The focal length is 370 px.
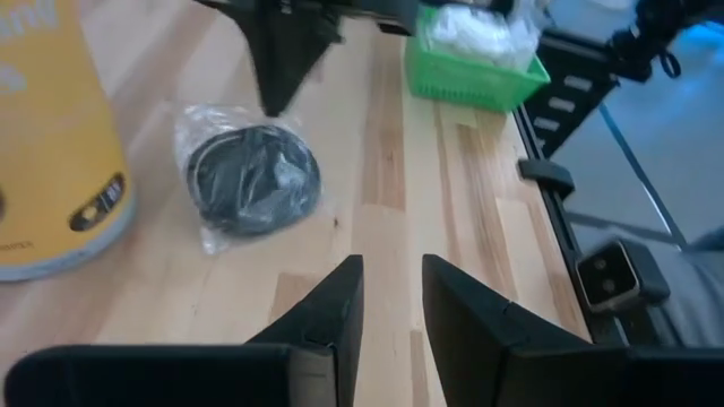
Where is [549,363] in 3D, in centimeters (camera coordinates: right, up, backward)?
(2.4, -2.0, -4.7)

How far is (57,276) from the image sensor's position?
209mm

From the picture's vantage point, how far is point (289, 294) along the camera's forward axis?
0.236 metres

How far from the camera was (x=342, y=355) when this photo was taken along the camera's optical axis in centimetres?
6.2

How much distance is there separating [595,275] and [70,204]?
1.113 feet

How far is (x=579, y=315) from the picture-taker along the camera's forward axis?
0.279m

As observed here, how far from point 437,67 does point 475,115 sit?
0.245 feet

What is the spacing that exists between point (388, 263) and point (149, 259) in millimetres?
157

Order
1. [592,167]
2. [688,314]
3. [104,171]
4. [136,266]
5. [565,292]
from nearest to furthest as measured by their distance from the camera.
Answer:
[104,171] → [136,266] → [565,292] → [688,314] → [592,167]

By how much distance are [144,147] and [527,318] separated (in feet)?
0.983

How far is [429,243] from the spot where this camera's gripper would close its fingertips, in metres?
0.184

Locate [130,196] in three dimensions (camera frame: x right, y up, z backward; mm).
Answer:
(-147, 7, -229)

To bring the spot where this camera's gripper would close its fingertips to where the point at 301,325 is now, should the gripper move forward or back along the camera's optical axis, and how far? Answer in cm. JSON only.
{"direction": "back", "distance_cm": 4.6}

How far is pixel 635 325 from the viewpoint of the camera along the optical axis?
0.249 m

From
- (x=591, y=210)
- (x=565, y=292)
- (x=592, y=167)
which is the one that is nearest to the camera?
(x=565, y=292)

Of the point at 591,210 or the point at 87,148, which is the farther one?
the point at 591,210

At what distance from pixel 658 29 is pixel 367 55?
445 mm

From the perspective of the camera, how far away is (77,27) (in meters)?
0.156

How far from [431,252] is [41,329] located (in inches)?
9.54

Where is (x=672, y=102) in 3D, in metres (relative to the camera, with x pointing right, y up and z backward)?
(2.315, 0.788, -2.720)

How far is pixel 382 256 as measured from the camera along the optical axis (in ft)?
0.888

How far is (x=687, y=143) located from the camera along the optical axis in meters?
2.366

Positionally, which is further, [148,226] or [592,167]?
[592,167]

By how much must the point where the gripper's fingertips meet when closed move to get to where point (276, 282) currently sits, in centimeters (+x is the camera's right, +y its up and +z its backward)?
(-6.7, -3.0, -12.9)

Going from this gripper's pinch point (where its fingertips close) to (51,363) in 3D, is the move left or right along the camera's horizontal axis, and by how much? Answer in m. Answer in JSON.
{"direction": "left", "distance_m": 0.039}

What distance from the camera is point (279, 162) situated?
0.281 m
